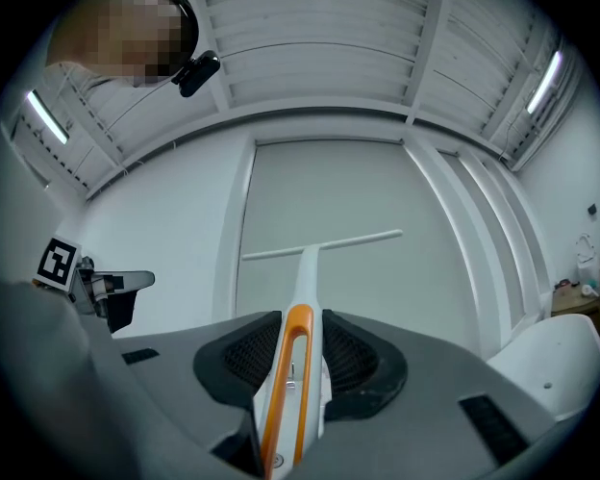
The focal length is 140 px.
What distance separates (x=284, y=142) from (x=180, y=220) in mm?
1092

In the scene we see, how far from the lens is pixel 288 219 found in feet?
2.768

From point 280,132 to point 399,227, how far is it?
1.272 metres

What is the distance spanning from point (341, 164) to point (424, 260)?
0.882 meters

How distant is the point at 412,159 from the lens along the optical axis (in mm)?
1078

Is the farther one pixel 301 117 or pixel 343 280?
pixel 301 117

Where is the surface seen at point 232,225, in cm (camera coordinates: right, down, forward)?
(-37.9, -8.0, 76.8)

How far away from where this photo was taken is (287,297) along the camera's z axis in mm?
663

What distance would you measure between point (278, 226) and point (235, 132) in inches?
42.50

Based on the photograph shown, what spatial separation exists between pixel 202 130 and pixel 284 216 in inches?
57.52

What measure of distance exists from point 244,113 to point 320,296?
1.580m

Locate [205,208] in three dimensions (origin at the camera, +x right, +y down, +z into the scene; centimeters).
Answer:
(-53.8, -17.9, 73.2)

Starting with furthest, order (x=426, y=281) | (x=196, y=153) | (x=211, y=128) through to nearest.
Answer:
(x=211, y=128)
(x=196, y=153)
(x=426, y=281)

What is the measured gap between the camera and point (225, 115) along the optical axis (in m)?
1.007

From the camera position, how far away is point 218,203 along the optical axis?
737 mm

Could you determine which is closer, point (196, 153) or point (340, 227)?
point (340, 227)

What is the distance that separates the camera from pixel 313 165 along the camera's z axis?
1038mm

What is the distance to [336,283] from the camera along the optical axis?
67.7cm

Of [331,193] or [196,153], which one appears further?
[196,153]

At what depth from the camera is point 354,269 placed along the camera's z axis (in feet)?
2.295

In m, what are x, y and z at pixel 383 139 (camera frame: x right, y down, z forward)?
(0.846, -1.022, 1.183)

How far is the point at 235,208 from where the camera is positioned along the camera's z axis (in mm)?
809

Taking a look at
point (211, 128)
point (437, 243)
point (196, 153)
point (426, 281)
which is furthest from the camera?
point (211, 128)
